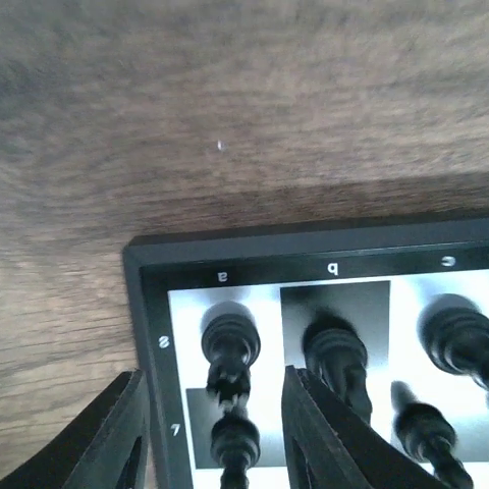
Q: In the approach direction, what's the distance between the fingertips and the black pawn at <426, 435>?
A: Something like 1.2cm.
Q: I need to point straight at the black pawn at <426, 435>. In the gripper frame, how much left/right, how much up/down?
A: Shift 6.3cm right and 2.9cm down.
